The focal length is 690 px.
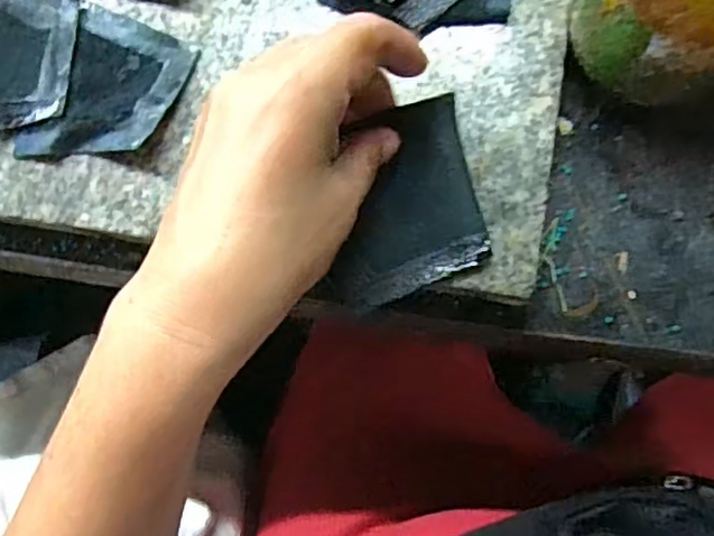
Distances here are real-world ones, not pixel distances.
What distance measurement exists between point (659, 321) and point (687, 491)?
11.3 cm

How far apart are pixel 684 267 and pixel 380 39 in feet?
0.533

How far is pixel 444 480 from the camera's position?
0.530 metres

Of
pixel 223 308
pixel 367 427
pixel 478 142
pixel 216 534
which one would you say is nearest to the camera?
pixel 223 308

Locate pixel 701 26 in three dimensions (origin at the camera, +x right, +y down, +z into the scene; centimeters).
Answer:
(11.8, -8.4, 25.6)

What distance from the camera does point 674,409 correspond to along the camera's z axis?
1.718ft

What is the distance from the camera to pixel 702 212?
0.308 m

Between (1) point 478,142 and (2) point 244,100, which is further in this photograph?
(1) point 478,142

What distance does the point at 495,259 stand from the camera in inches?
11.38

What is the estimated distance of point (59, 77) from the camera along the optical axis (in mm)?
304

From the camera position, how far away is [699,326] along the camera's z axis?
29.8cm

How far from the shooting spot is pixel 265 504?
50.7 cm

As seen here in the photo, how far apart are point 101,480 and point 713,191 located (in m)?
0.270

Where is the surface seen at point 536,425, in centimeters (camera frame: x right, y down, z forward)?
(13.2, 11.9, 53.9)

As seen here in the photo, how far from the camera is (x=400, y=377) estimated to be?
56.0 cm

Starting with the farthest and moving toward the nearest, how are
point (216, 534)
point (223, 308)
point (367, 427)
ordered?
point (367, 427) > point (216, 534) > point (223, 308)

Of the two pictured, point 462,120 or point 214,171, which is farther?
point 462,120

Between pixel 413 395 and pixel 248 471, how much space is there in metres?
0.143

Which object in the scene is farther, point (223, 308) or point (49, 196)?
point (49, 196)

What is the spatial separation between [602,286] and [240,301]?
165 millimetres

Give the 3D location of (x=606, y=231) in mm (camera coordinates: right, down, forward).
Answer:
(105, -15, 308)

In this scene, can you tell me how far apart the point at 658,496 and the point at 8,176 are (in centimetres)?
35.3

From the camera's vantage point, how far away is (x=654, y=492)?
1.198ft
